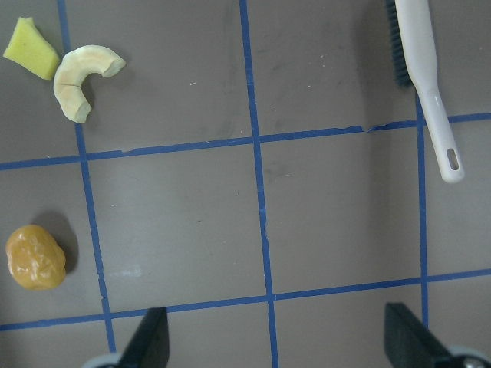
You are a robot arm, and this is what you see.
In this wrist-cam shot, is the brush @ [411, 32] right of the fingers? Answer yes or no.
=> yes
Along the gripper's forward direction, how far do the fingertips have left to the brush @ [411, 32] in cm?
=> 30.7 cm in the pointing direction.
